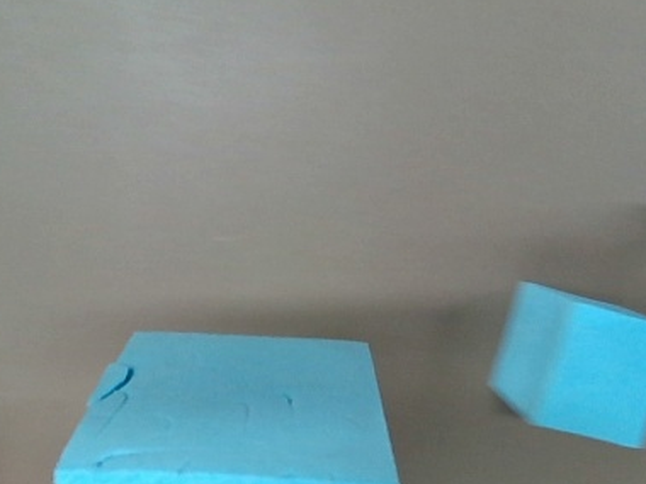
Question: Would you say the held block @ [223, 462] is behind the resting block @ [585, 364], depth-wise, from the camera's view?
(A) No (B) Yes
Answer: A

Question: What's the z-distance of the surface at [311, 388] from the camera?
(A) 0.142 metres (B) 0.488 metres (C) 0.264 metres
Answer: A

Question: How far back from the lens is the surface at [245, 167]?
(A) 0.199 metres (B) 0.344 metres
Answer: B

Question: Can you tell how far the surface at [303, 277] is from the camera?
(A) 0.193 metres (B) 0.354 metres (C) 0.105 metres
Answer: B

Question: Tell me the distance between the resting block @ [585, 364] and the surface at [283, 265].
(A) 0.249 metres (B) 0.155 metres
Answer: B

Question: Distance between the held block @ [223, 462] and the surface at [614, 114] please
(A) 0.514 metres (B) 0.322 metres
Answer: B

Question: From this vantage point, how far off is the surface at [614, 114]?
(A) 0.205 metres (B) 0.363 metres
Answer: B

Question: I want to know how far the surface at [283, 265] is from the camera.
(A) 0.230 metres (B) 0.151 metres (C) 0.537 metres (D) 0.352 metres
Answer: D

